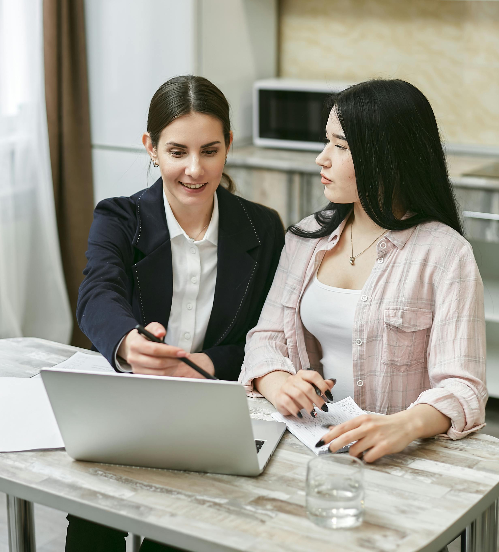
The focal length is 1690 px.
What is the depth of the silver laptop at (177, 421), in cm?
260.5
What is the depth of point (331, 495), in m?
2.52
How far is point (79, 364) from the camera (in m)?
3.07
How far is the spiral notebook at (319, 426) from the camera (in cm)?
281.3
